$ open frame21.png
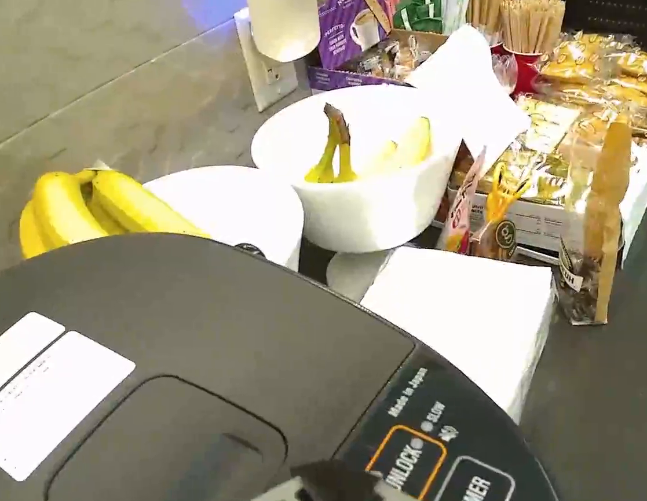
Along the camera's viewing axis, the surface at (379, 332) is 19.2 centimetres out.
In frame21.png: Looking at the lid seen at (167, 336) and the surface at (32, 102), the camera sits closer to the lid seen at (167, 336).
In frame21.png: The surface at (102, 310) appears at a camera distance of 21.8 centimetres.
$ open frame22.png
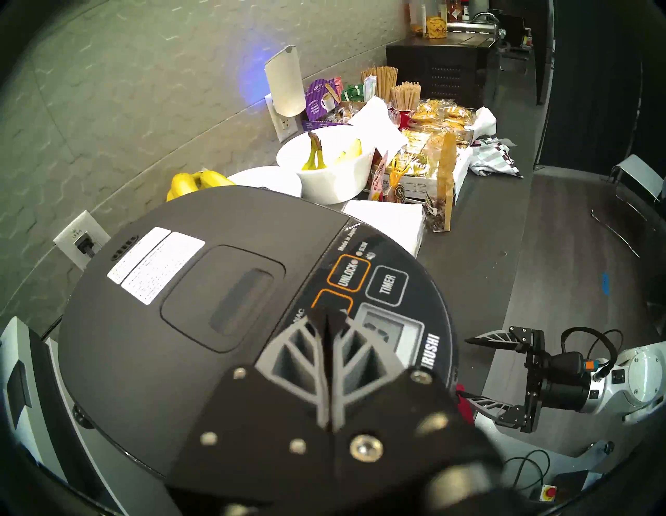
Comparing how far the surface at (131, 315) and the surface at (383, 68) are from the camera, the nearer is the surface at (131, 315).
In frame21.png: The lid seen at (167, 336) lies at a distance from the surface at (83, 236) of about 26.0 centimetres.
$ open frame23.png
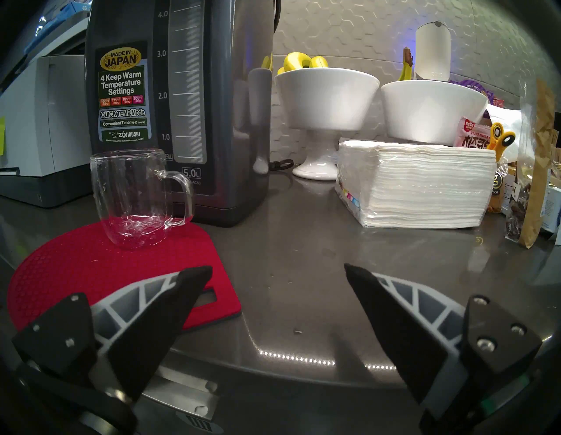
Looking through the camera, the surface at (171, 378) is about 10.2 centimetres away.
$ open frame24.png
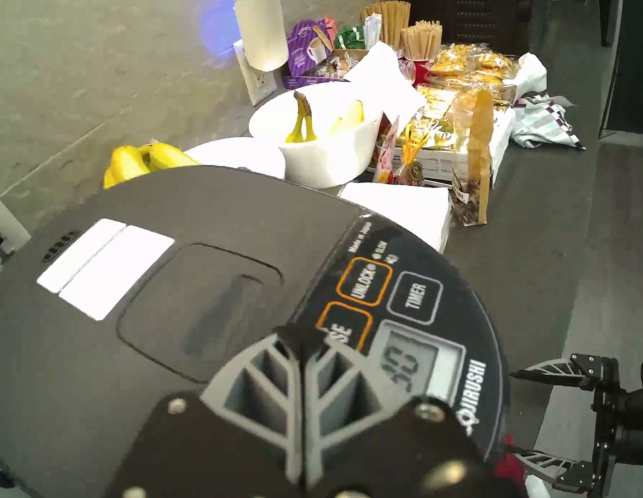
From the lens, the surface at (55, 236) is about 20.2 centimetres away.
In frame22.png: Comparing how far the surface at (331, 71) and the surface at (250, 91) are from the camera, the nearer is the surface at (250, 91).
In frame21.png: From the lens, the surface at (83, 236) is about 42.5 centimetres away.
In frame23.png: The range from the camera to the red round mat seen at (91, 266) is 15.4 centimetres.
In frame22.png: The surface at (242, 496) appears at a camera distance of 4.0 centimetres.
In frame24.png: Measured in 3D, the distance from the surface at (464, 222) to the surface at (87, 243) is 56.8 centimetres.
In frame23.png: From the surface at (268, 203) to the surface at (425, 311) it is 25.5 centimetres.
